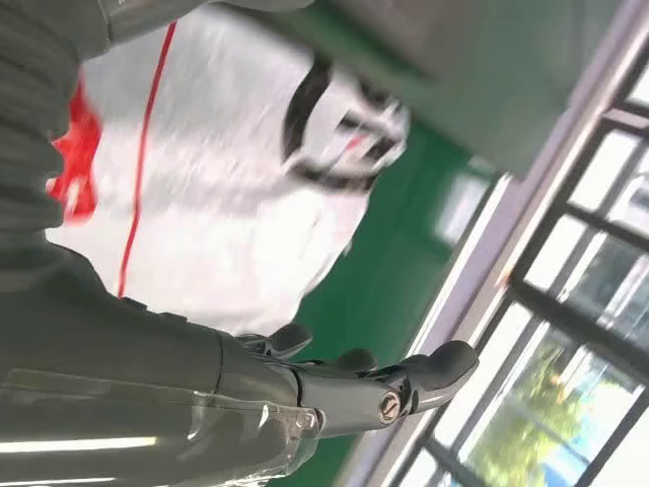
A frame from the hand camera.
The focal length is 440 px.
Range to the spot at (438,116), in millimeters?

437 millimeters

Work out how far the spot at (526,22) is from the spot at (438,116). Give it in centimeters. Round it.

13 centimeters

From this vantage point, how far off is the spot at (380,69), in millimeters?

359 millimeters

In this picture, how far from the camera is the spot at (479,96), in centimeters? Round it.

46 centimeters

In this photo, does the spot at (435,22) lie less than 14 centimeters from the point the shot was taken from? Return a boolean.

False

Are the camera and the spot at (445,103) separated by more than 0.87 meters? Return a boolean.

False

